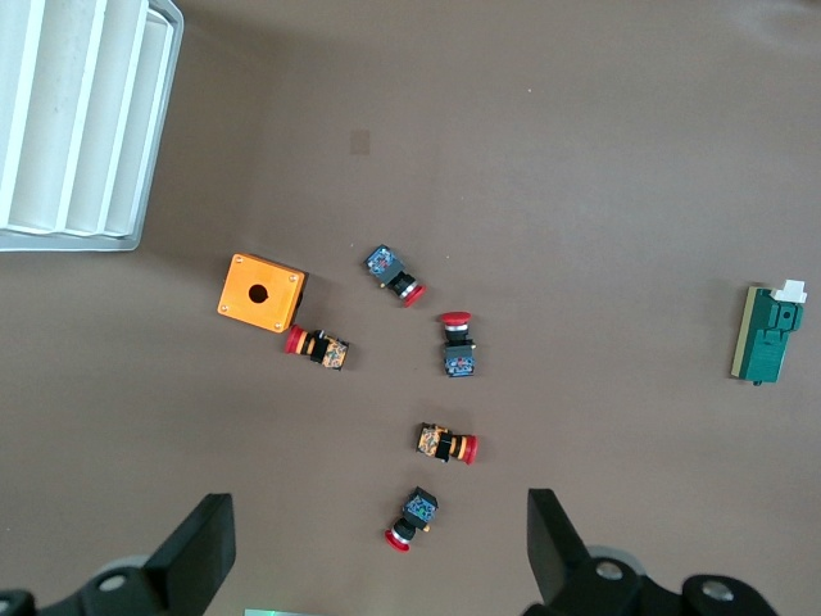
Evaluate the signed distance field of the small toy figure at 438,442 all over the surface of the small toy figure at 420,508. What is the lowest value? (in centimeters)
5.1 centimetres

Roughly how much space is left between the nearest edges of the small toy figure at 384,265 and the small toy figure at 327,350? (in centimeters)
8.2 centimetres

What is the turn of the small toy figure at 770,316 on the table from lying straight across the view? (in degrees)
84 deg

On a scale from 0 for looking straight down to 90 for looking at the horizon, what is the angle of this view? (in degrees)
7 deg

